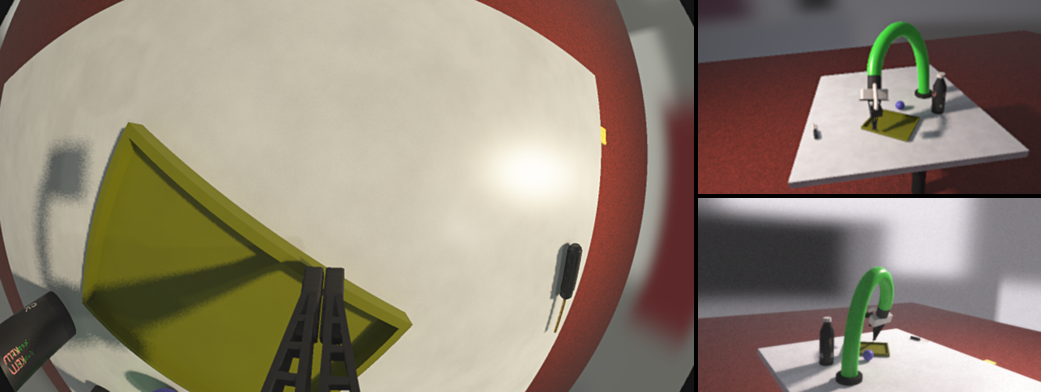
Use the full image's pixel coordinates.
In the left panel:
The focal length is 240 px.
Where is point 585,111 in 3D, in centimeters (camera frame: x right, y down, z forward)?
(23.3, -8.3, 14.0)

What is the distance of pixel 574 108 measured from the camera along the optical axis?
5.41 inches

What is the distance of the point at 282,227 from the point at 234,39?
10.6 centimetres

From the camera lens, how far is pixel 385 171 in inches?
4.79

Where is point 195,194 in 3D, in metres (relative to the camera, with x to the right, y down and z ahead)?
(-0.071, -0.001, 0.097)

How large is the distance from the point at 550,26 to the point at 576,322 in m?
2.635

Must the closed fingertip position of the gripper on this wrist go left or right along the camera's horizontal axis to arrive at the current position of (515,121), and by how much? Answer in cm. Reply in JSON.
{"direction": "right", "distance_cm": 12.3}

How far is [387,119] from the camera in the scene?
0.118 m

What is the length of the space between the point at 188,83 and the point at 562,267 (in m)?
0.328

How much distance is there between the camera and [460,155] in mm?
126

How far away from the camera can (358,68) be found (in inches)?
4.43

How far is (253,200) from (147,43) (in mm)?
127

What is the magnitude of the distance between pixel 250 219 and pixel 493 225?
146 mm

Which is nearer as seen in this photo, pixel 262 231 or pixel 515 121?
pixel 262 231

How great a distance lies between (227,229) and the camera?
11.2cm

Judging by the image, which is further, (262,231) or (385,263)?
(385,263)

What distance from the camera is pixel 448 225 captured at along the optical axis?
13.1 centimetres

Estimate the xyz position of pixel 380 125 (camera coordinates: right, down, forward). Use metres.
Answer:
(0.017, -0.036, 0.118)

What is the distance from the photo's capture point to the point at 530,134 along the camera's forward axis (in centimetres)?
13.2

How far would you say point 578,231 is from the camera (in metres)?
0.156

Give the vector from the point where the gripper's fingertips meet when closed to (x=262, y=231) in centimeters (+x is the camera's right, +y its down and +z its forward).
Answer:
(-3.0, -1.7, 0.4)

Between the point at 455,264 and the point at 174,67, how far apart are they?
207 mm

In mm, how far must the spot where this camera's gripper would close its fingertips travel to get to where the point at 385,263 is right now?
40
